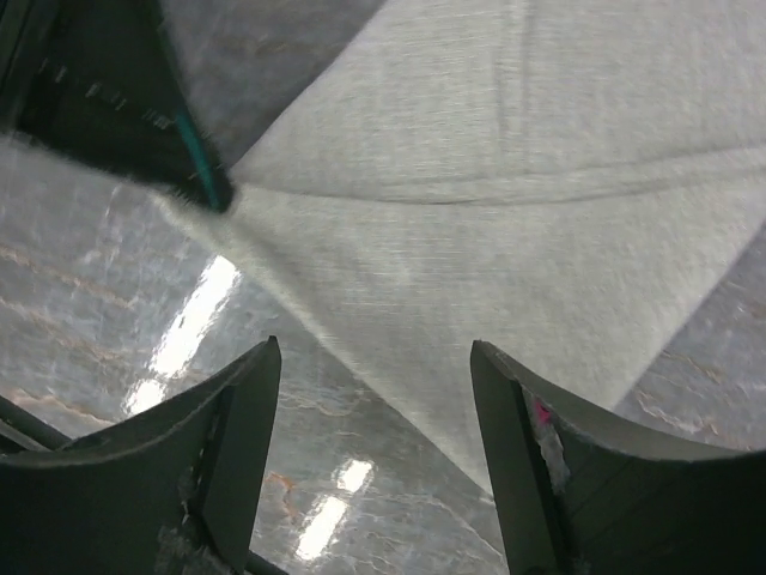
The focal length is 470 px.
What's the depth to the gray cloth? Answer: 9.7 inches
